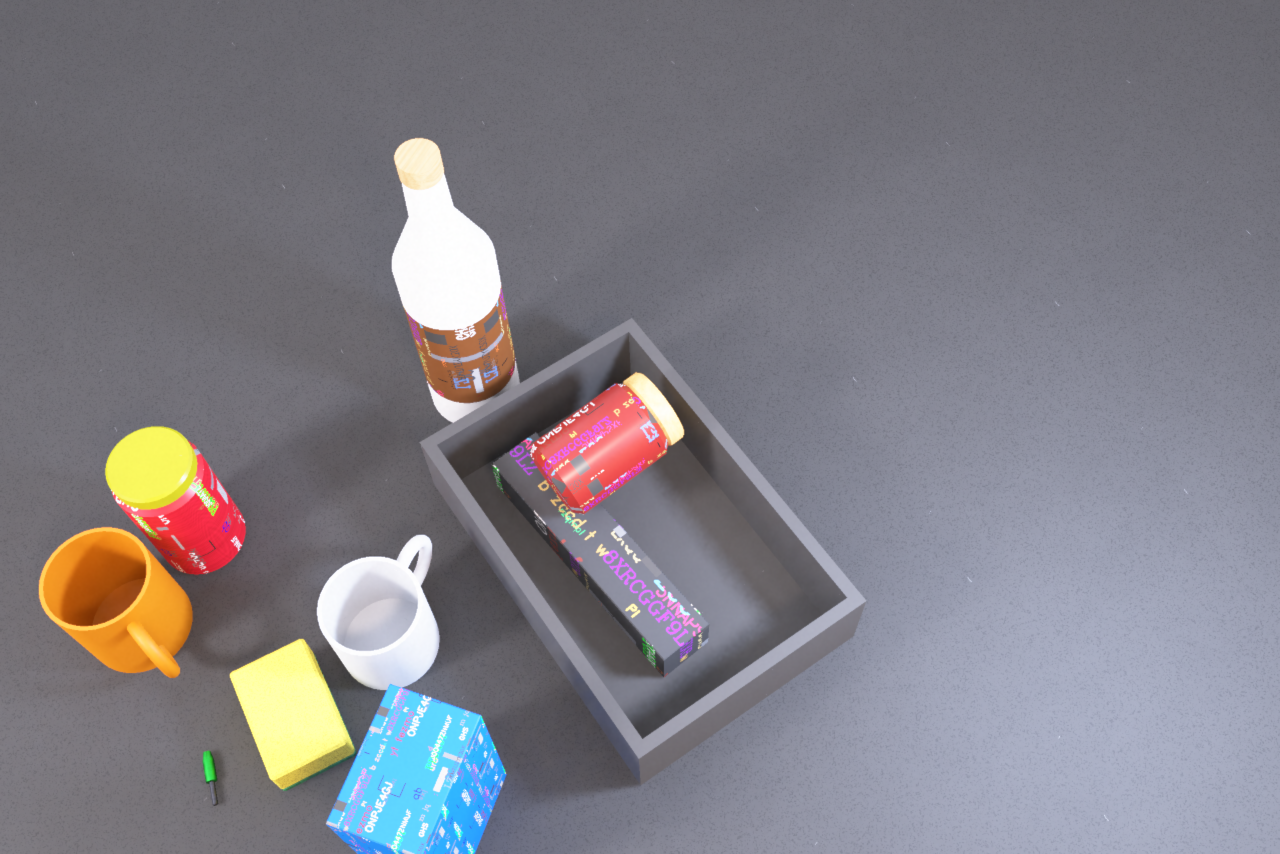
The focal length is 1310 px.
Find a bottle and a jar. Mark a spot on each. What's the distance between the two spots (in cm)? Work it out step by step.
Bottle: pixel (450, 290), depth ≈ 93.7 cm
Jar: pixel (175, 499), depth ≈ 94.1 cm
Offset across the image ≈ 24.9 cm
Depth offset = 94.1 − 93.7 = 0.4 cm
Straight-line distance = √(offset across the image² + depth offset²) = √(24.9² + 0.4²) = 24.9 cm
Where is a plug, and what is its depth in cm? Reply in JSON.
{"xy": [210, 774], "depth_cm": 95.9}
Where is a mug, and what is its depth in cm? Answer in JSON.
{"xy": [381, 617], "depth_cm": 102.0}
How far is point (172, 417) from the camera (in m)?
1.11
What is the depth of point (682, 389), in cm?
103.2
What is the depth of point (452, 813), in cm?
83.3
